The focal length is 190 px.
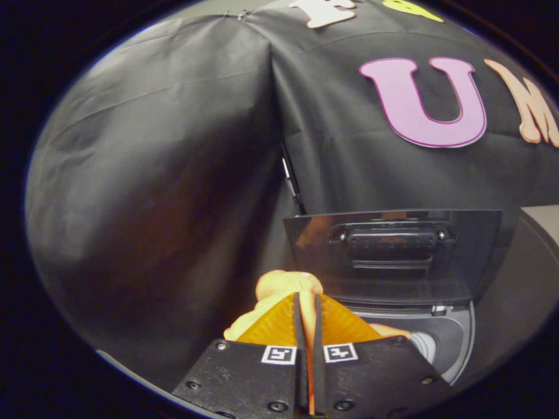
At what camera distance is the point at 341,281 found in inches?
11.94

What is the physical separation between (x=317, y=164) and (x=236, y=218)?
241 mm

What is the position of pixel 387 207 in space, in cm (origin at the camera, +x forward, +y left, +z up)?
(44.0, -27.7, 0.9)

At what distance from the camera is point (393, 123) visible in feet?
1.150

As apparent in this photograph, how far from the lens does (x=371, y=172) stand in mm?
435

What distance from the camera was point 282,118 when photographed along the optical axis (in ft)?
1.403

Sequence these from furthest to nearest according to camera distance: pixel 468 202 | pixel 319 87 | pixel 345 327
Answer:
pixel 319 87 > pixel 468 202 > pixel 345 327

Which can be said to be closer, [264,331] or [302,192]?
[264,331]

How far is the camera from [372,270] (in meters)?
0.262

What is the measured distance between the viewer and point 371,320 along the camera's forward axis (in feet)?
0.881

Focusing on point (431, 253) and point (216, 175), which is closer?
point (431, 253)

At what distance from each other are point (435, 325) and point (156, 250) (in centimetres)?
50.9

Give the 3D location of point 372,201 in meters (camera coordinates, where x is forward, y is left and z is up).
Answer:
(0.460, -0.243, 0.025)

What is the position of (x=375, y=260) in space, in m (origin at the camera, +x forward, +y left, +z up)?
(0.251, -0.141, -0.089)

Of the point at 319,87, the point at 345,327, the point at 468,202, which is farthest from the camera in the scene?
the point at 319,87

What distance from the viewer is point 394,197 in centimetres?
42.0

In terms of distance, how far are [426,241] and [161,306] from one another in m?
0.468

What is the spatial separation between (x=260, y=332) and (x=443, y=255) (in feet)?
0.858

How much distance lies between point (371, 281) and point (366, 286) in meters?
0.018

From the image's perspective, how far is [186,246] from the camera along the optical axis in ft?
1.050

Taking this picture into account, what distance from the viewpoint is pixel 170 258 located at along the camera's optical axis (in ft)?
0.970

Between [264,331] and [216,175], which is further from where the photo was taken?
[216,175]

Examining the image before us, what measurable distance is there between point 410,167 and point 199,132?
0.464 m
